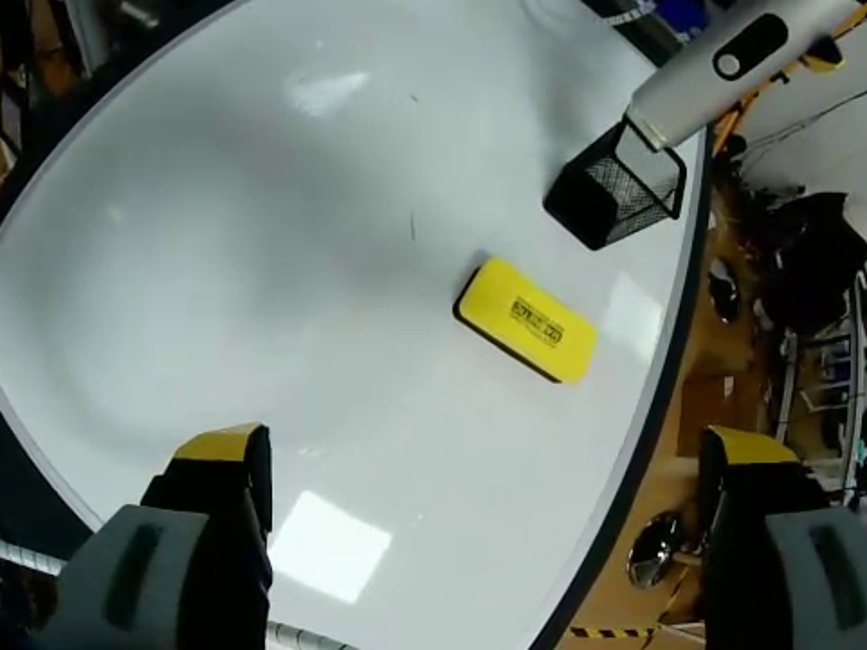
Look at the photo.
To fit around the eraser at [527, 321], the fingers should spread 2 in.
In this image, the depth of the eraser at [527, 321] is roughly 11 in.
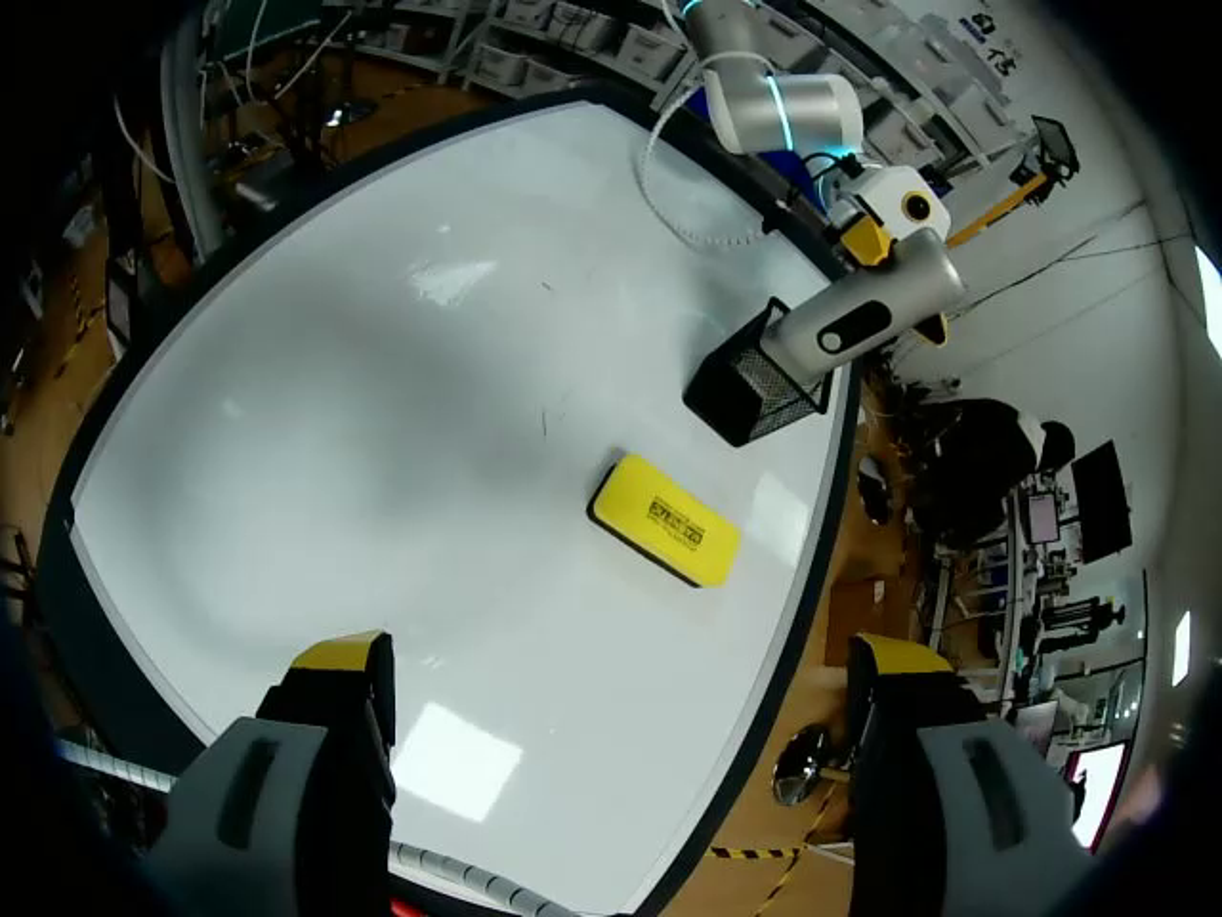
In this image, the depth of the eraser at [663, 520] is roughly 11 in.
